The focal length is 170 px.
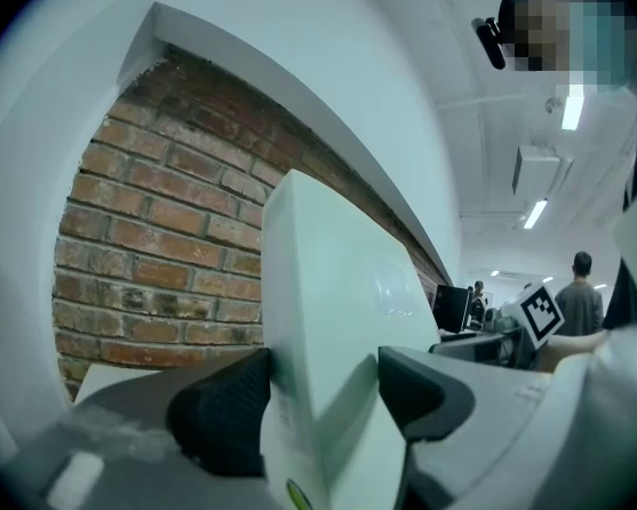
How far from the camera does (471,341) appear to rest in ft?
0.452

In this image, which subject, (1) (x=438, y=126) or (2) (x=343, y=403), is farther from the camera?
(1) (x=438, y=126)

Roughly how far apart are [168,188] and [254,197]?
0.188 meters

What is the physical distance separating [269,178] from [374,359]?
1.447ft

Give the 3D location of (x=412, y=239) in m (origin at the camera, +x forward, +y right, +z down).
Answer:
(1.139, 0.668, -0.113)

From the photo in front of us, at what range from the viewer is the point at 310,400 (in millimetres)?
59

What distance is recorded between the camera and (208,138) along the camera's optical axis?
11.79 inches

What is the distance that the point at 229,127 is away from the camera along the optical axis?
324 millimetres

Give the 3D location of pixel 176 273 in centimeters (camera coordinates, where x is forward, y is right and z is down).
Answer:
(28.3, -27.9, 3.6)

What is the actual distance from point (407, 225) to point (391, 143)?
504mm

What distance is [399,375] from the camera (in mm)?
61

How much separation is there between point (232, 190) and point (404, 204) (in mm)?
663

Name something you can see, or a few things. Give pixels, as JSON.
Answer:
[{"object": "small green sticker", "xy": [296, 497]}]

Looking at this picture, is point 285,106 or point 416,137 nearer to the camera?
point 285,106

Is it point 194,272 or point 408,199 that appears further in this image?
point 408,199

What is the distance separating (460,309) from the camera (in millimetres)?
1381

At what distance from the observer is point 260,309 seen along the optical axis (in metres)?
0.414

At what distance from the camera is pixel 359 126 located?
41.0cm
